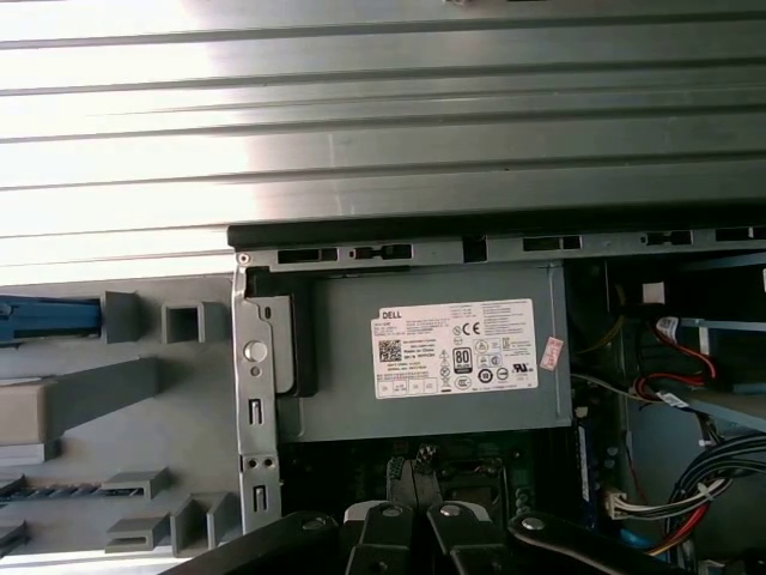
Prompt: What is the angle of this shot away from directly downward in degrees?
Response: Roughly 4°

